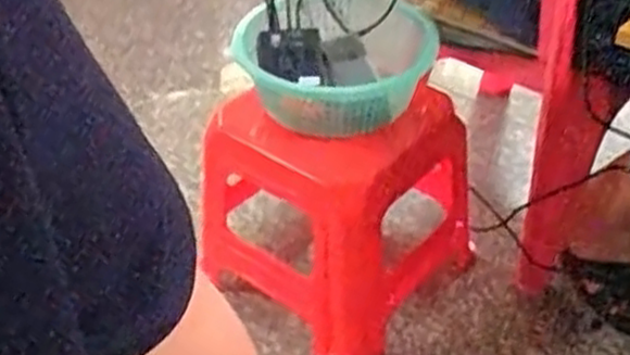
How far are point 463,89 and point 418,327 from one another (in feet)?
1.97

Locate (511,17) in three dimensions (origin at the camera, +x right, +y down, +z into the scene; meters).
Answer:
(0.245, -0.199, 1.023)

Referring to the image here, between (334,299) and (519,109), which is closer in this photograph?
(334,299)

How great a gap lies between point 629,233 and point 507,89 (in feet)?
1.64

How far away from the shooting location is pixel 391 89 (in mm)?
929

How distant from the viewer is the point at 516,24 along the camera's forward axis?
1.02 metres

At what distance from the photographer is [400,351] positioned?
1057 millimetres

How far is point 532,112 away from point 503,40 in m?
0.43

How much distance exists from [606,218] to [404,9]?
0.40m

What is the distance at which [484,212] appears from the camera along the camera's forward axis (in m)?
1.18

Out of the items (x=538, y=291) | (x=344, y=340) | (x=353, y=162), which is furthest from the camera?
(x=538, y=291)

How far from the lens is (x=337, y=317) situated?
1036 millimetres

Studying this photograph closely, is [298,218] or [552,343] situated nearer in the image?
[552,343]

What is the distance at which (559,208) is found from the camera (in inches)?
45.44

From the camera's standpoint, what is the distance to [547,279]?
1.16 meters

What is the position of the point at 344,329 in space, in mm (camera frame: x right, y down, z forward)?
(38, 193, 1035)

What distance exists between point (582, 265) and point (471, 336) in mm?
209

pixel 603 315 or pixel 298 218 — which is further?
pixel 298 218

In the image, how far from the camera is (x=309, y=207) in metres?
0.96

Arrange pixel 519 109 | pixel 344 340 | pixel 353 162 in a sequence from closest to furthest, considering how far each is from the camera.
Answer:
1. pixel 353 162
2. pixel 344 340
3. pixel 519 109

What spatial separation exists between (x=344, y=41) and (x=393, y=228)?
12.05 inches

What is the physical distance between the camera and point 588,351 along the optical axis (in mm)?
1064

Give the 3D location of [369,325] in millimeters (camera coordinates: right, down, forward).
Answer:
(69, 185, 1023)
